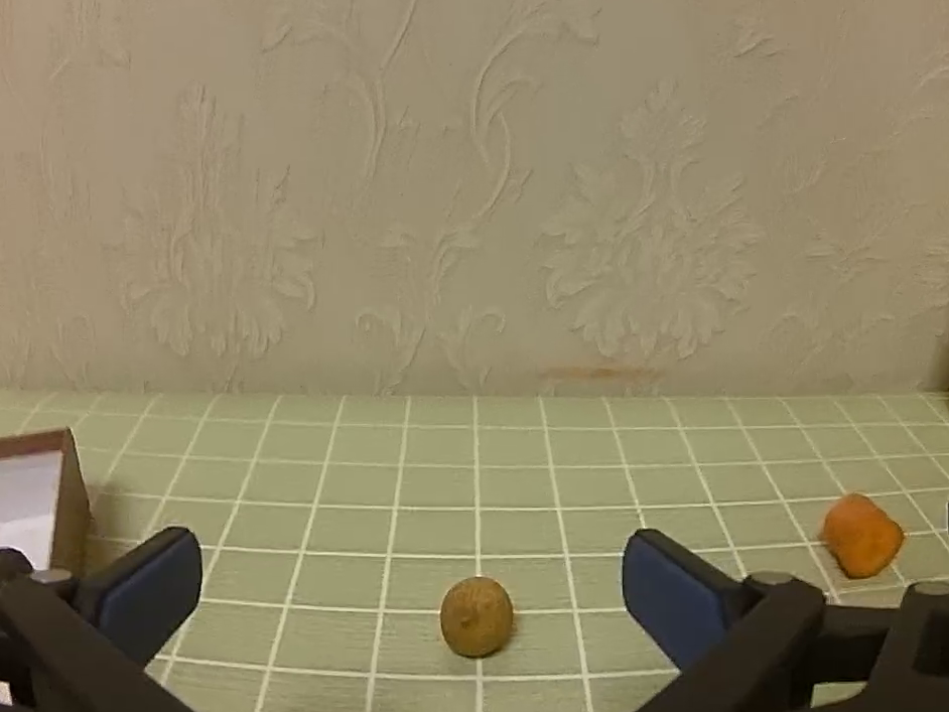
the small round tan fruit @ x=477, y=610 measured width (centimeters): 2.6
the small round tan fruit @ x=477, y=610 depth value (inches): 9.9
